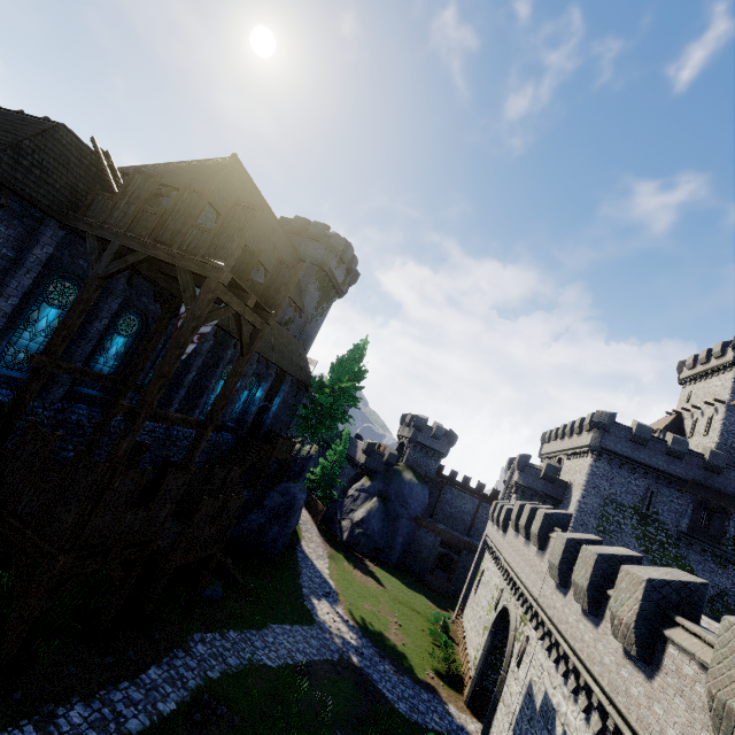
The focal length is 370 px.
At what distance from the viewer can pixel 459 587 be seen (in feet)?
136

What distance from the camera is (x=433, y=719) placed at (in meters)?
19.3

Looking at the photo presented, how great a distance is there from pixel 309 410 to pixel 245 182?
59.0 ft

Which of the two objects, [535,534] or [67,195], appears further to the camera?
[535,534]

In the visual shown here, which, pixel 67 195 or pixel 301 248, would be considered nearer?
pixel 67 195

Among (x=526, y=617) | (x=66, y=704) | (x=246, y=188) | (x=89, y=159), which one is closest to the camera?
(x=66, y=704)

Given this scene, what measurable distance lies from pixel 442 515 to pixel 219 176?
46398 mm

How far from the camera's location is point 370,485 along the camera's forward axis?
4625 cm

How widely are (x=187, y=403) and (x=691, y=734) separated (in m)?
22.3

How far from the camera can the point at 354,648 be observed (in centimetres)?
2239

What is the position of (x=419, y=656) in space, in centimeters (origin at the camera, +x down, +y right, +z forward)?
(1966, 356, 2502)

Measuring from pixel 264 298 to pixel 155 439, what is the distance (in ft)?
36.6

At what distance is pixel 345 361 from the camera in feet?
110

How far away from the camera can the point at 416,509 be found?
44.8 m

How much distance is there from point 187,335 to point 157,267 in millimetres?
4387

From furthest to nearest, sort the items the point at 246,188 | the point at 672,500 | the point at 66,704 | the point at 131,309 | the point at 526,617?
the point at 672,500
the point at 246,188
the point at 526,617
the point at 131,309
the point at 66,704

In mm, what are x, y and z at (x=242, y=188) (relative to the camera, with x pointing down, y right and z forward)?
(-12437, -8678, 25594)

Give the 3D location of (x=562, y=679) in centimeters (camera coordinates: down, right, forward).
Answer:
(1094, 683, 1290)

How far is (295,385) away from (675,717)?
2911cm

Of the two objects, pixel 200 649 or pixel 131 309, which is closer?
pixel 200 649

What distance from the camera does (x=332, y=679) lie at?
1814cm

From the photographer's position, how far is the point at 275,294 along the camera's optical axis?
43.7 feet

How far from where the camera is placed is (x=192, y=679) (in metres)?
12.2
